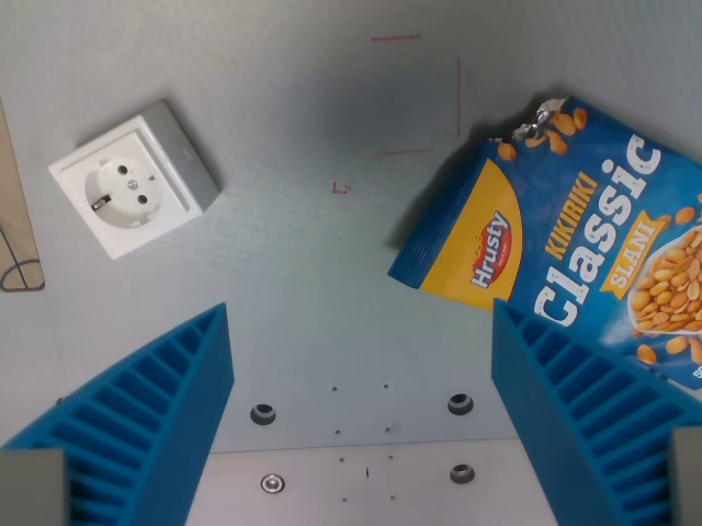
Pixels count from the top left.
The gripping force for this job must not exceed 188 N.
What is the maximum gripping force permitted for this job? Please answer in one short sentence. The maximum permitted gripping force is 188 N.
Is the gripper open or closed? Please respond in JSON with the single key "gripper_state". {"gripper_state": "open"}
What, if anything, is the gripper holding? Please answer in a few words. Nothing at all.
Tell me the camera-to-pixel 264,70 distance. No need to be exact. 39cm
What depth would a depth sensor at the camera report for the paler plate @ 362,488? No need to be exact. 52cm
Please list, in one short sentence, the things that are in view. The view contains a white power socket, a blue and yellow bag of peanuts, part of a tan strip, a grey metal surface with holes, and two blue gripper fingers.
